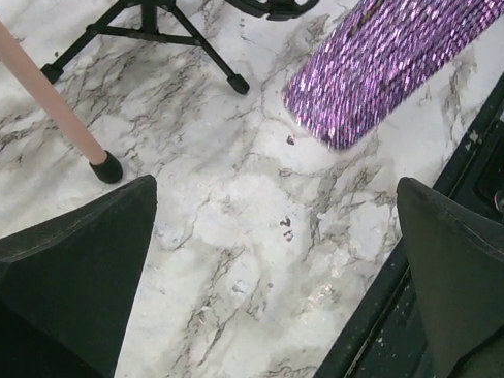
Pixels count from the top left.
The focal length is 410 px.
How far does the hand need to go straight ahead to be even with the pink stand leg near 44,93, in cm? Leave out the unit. 10.0
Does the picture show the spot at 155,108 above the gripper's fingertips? yes
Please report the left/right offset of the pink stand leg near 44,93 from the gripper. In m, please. left: 0.150
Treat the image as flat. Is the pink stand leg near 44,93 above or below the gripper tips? above
